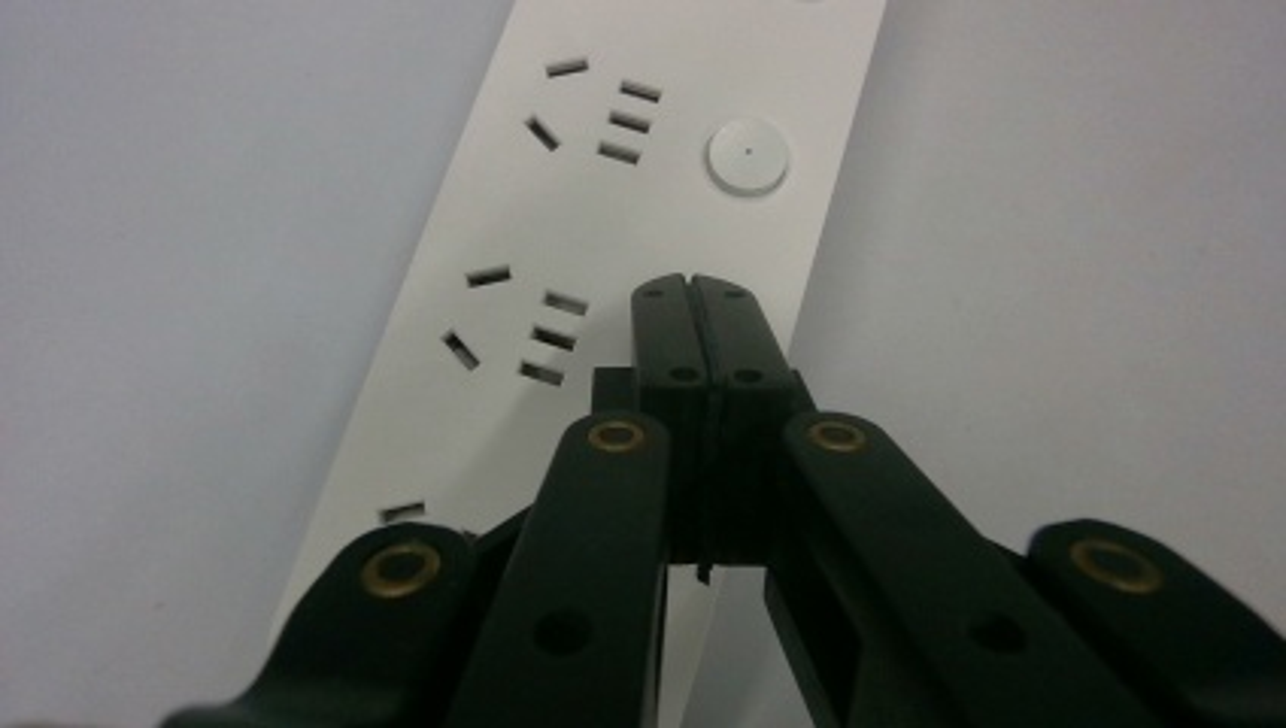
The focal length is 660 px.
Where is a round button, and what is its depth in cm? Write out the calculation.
Location: (747, 153)
Edge pixels: (708, 157), (790, 157)
Span in pixels = 790 - 708 = 82 px
Physical span: about 1.5 cm
Depth = focal length * physical span / span in pixels = 660 * 1.5 / 82 = 12.1 cm
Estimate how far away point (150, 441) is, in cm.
13.8
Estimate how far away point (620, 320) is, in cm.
11.2
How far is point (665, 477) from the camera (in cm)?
6.9
